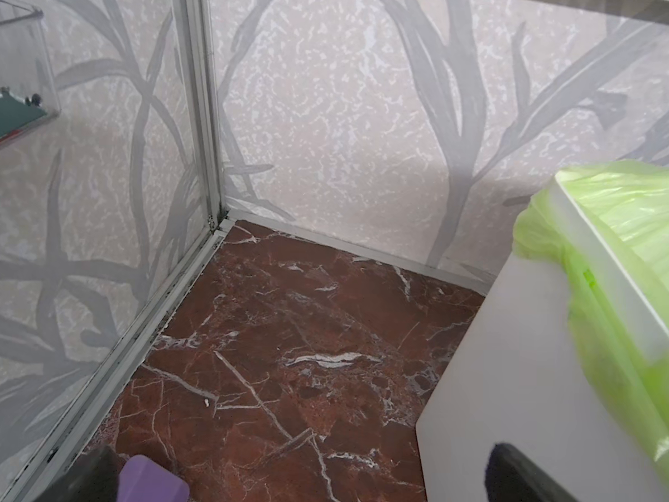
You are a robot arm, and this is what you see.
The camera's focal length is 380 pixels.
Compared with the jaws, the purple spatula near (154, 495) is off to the left.
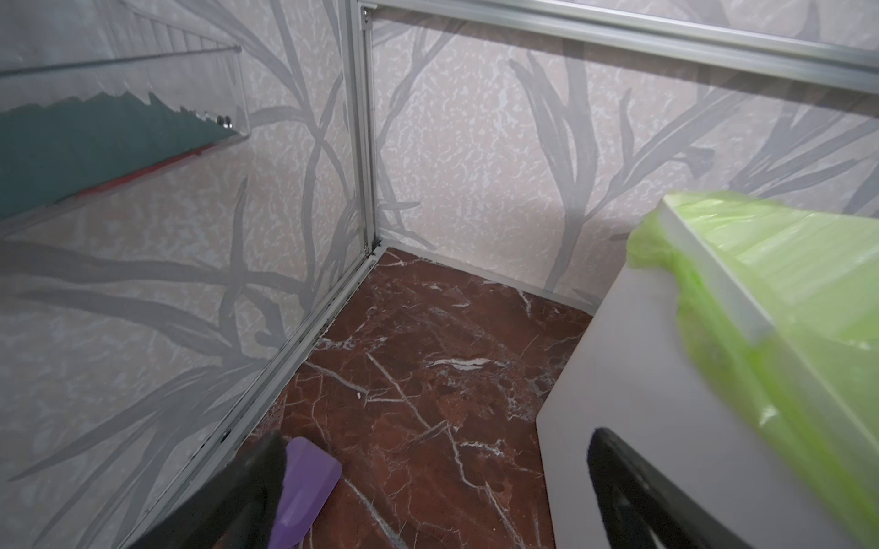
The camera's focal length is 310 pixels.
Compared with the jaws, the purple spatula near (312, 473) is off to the left.
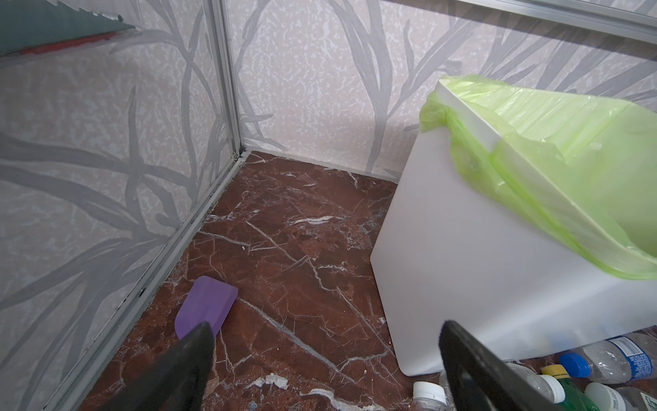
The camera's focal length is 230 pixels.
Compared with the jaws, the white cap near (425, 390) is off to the right.
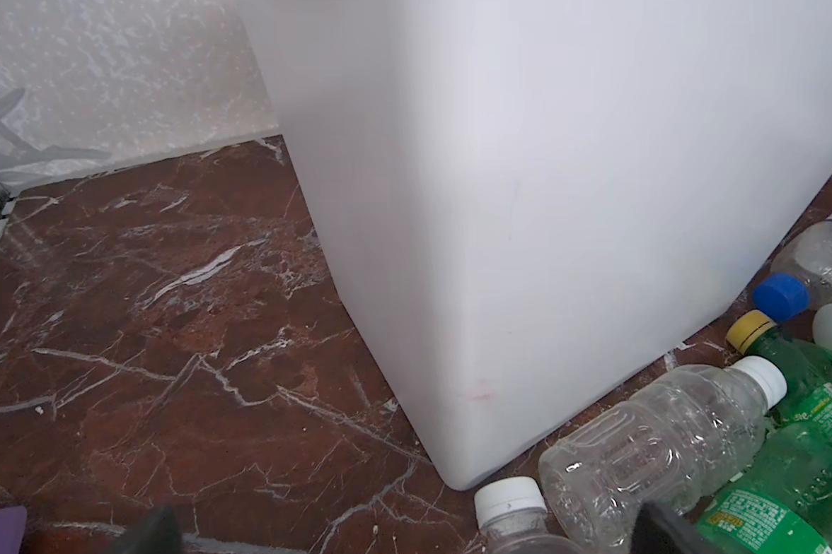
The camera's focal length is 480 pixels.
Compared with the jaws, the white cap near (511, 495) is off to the right.
